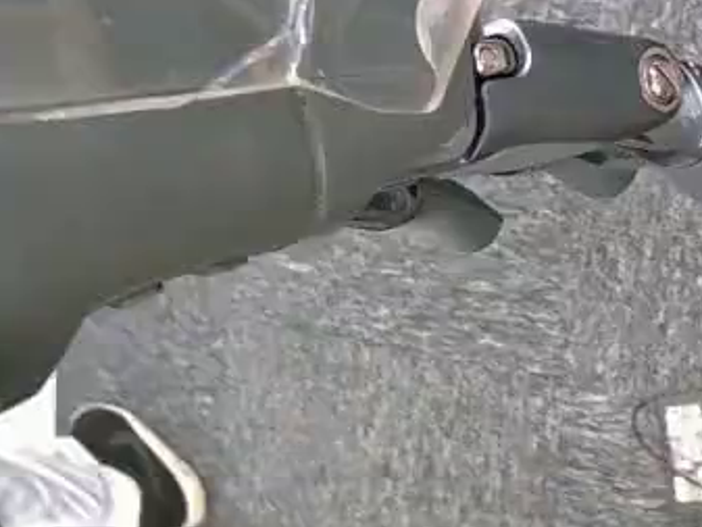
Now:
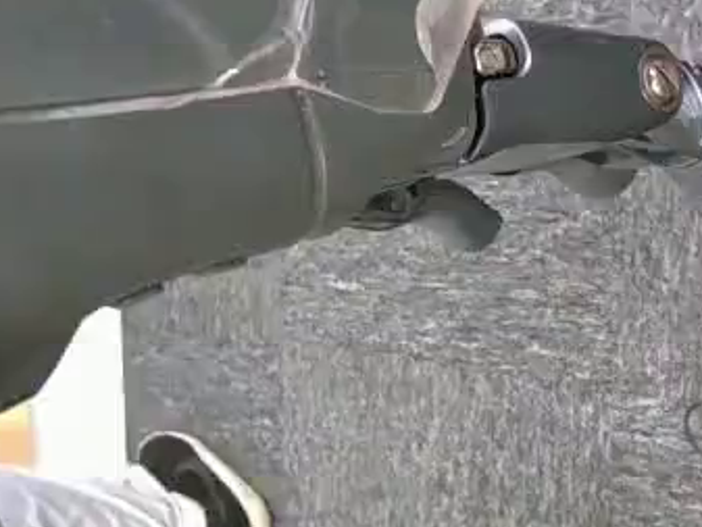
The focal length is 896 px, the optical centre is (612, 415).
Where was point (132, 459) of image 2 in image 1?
[63, 430]
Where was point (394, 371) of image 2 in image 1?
[344, 355]
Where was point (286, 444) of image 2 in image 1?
[227, 423]
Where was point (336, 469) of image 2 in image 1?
[278, 450]
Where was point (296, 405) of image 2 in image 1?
[240, 384]
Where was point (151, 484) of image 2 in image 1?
[84, 457]
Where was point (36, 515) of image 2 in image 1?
out of view
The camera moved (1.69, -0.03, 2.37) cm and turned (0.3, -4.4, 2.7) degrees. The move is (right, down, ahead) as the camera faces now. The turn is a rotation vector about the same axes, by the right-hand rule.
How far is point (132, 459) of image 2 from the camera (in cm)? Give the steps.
Match in image 1: (63, 430)
Lens distortion: too large to triangulate
Depth ≈ 134.8 cm
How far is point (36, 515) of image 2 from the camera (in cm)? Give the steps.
Match in image 1: out of view, so can't triangulate
Depth ≈ 97.5 cm
